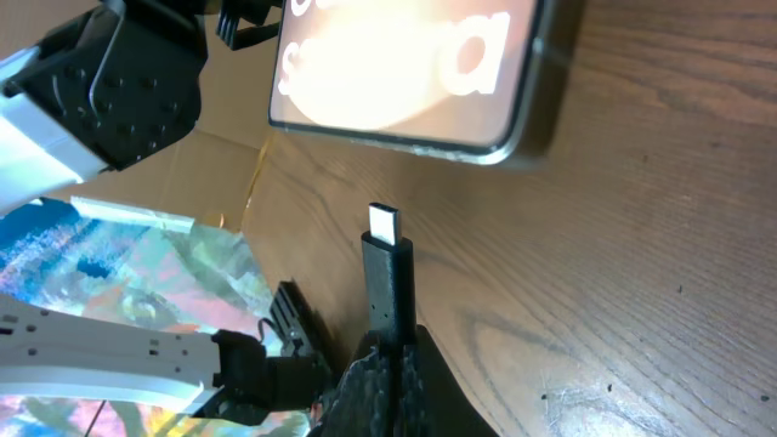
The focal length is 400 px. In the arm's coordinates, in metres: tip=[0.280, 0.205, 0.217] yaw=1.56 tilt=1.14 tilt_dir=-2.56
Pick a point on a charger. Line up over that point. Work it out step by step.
Charger: at (391, 285)
Going straight down, the gripper lands at: (683, 381)
Gap right in the image ≈ 0.014 m, after correcting for the viewing angle (in raw pixels, the point is left of the landing spot)
Gap up in the image ≈ 0.014 m
Image right, in the arm's axes = (cos(yaw), sin(yaw)) = (cos(1.56), sin(1.56)) = (0.011, 1.000)
Image up, in the arm's axes = (-sin(yaw), cos(yaw)) = (-1.000, 0.011)
Move = gap right · image right + gap up · image up = 0.014 · (0.011, 1.000) + 0.014 · (-1.000, 0.011) = (-0.014, 0.014) m
Target = tip + move = (0.280, 0.205) + (-0.014, 0.014) = (0.266, 0.219) m
Length of the move = √((-0.014)² + 0.014²) = 0.01980 m
Already lined up (within 0.02 m)? 0.01980 < 0.02, so yes
